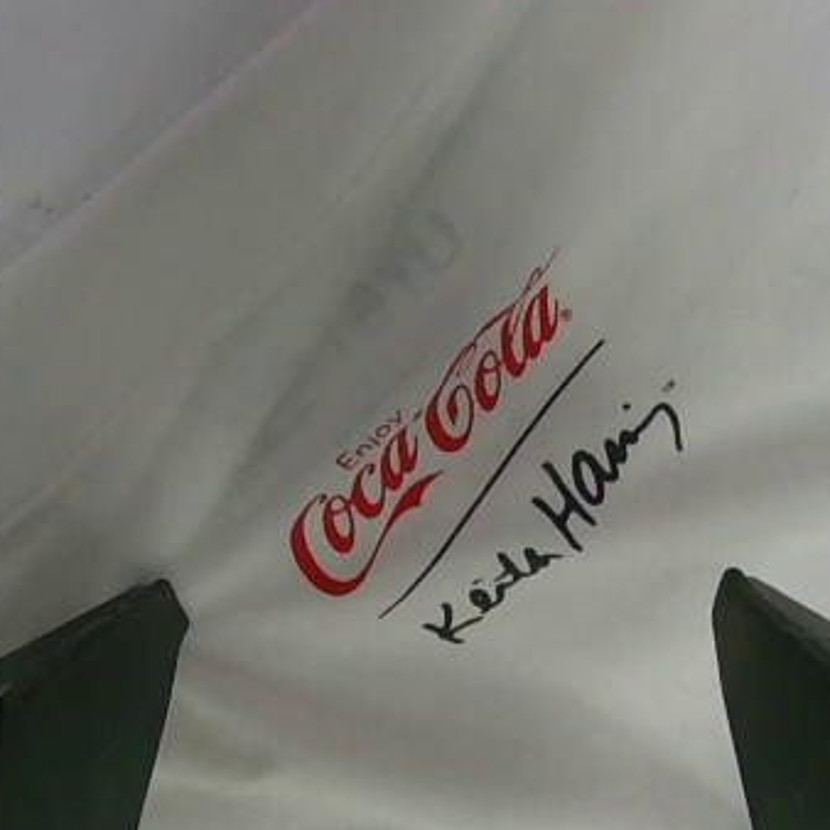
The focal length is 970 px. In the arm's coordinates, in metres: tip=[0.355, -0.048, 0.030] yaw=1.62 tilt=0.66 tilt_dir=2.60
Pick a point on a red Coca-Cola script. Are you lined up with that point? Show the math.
Red Coca-Cola script: pixel (428, 443)
Going straight down, the gripper lands at: (391, 557)
Error right in the image ≈ 0.007 m
Error up in the image ≈ 0.021 m
Image right, in the arm's axes = (cos(yaw), sin(yaw)) = (cos(1.62), sin(1.62)) = (-0.049, 0.999)
Image up, in the arm's axes = (-sin(yaw), cos(yaw)) = (-0.999, -0.049)
Move = error right × image right + error up × image up = 0.007 × (-0.049, 0.999) + 0.021 × (-0.999, -0.049) = (-0.021, 0.006) m
New position = tip + move = (0.355, -0.048) + (-0.021, 0.006) = (0.334, -0.042) m
Distance to move = √((-0.021)² + 0.006²) = 0.022 m
Lined up (within 0.02 m)? 0.022 ≥ 0.02, so no
